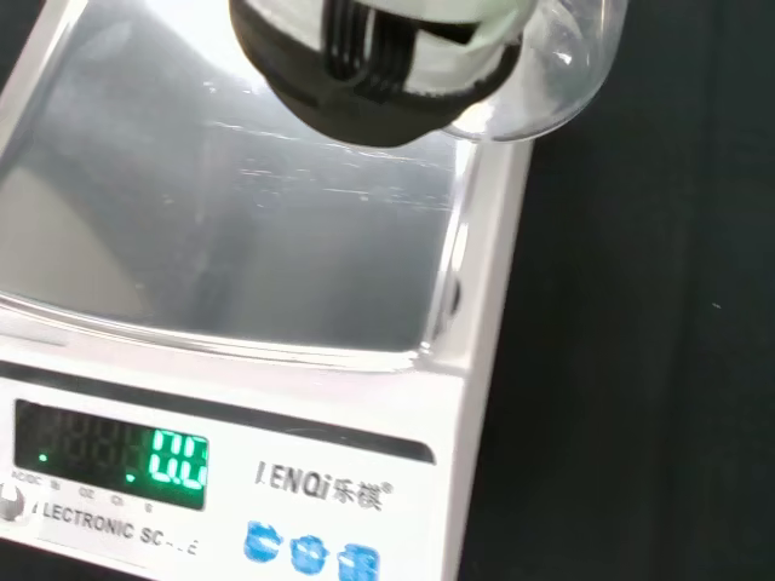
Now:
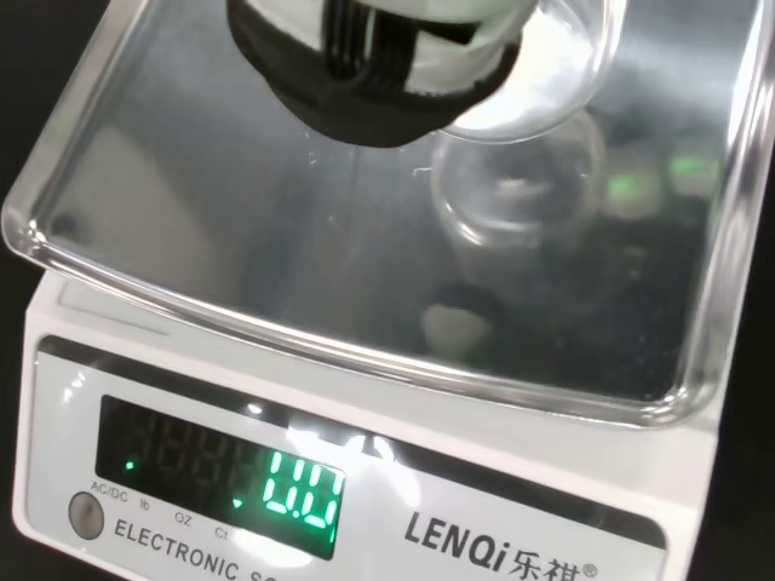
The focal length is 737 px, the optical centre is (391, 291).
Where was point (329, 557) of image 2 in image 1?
[202, 508]
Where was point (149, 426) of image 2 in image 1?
[56, 422]
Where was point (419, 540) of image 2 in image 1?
[266, 483]
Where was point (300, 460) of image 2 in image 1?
[177, 436]
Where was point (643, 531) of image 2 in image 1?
[418, 452]
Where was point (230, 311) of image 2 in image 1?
[109, 319]
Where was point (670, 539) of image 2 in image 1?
[436, 456]
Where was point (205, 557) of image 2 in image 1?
[106, 522]
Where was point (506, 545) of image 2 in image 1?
[328, 477]
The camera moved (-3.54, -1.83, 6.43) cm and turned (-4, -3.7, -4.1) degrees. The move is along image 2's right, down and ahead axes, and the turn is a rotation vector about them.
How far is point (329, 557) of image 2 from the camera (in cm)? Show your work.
Same point in image 1: (202, 508)
Lens distortion: small
Without the rotation = (202, 508) rotated by (4, 3.7, 4.1) degrees = (242, 439)
Parallax in y = 439 - 557 = -118 px
Pixels from centre = 439 - 291 = 148 px
Depth = (focal length * move down - pixels from centre * move ahead) / parallax = (737 * (-1.83) - 148 * 6.43) / (-118) = (-1348.71 - 951.64) / (-118) = -2300.35 / (-118) = 19.5 cm
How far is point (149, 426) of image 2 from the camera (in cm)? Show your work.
Same point in image 1: (56, 422)
Lens distortion: small
Without the rotation = (56, 422) rotated by (4, 3.7, 4.1) degrees = (108, 345)
Parallax in y = 345 - 426 = -81 px
Pixels from centre = 345 - 291 = 54 px
Depth = (focal length * move down - pixels from centre * move ahead) / parallax = (737 * (-1.83) - 54 * 6.43) / (-81) = (-1348.71 - 347.22) / (-81) = -1695.93 / (-81) = 20.9 cm
